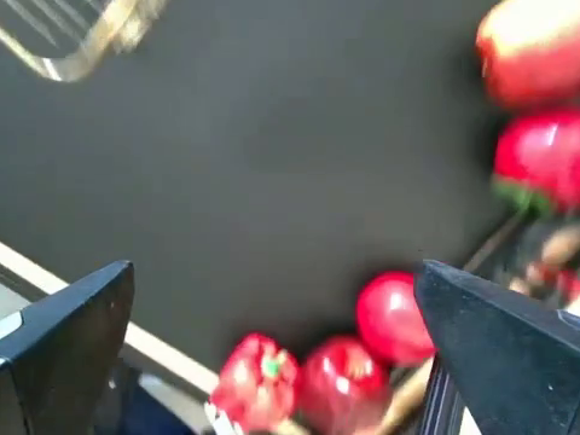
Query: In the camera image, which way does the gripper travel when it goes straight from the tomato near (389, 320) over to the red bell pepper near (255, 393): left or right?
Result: left
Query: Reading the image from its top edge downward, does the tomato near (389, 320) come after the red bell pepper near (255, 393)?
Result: no
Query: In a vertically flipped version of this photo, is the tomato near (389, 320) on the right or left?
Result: right
